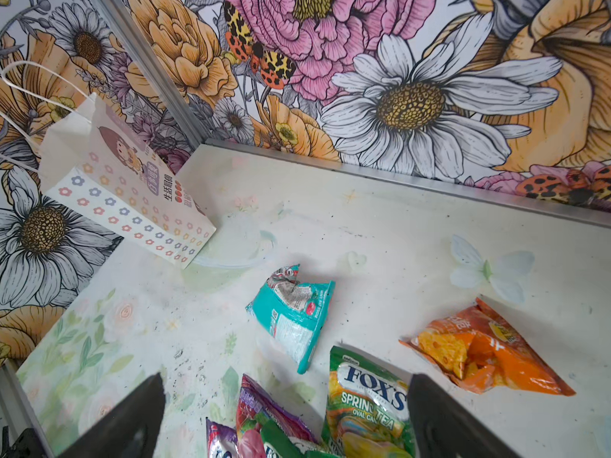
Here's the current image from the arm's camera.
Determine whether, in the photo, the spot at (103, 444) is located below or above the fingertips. Below
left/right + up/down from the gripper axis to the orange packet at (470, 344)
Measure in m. Right by 0.206 m, down by 0.134 m
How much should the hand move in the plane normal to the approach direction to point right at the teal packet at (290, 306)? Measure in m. Right by 0.009 m, down by 0.161 m
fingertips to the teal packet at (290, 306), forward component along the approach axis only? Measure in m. About 0.237 m
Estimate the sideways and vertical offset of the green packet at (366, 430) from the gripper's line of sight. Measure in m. Right by 0.094 m, down by 0.224 m
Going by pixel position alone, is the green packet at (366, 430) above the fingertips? No
